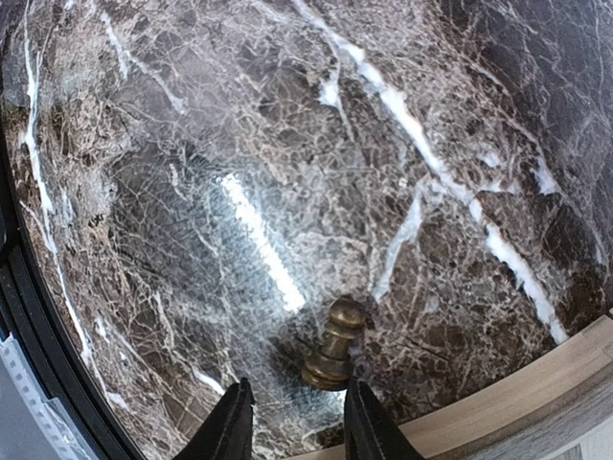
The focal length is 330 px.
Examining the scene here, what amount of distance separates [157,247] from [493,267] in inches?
4.58

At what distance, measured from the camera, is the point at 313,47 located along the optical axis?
0.093 m

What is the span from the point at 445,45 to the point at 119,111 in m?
0.124

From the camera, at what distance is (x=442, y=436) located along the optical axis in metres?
0.081

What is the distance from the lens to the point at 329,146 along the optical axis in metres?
0.096

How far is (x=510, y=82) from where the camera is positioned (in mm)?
78

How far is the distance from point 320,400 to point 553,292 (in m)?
0.087

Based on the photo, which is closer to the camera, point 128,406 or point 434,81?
point 434,81

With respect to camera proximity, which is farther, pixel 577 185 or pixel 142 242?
pixel 142 242

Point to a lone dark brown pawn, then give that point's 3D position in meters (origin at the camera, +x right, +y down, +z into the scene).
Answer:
(335,356), at (0.012, 0.040, 0.098)

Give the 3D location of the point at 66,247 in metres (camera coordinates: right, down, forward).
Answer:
(-0.114, 0.008, 0.135)

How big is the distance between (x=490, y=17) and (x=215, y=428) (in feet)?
0.460

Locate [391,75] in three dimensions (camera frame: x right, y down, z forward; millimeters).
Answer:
(28, -46, 88)

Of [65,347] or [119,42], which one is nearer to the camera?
[119,42]

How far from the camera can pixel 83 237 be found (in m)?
0.130

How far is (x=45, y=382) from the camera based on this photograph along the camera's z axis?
16.2 cm

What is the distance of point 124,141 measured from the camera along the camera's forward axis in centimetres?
11.7

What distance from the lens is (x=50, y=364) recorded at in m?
0.156
